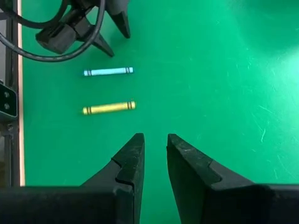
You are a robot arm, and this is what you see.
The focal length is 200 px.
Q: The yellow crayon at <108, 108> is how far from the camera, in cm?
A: The yellow crayon at <108, 108> is at a depth of 30.4 centimeters.
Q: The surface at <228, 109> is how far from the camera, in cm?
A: The surface at <228, 109> is at a depth of 31.7 centimeters.
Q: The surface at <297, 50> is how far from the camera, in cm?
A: The surface at <297, 50> is at a depth of 36.1 centimeters.
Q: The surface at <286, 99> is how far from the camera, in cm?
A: The surface at <286, 99> is at a depth of 32.9 centimeters.
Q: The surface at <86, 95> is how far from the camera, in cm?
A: The surface at <86, 95> is at a depth of 31.1 centimeters.
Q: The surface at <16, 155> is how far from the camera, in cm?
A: The surface at <16, 155> is at a depth of 27.5 centimeters.
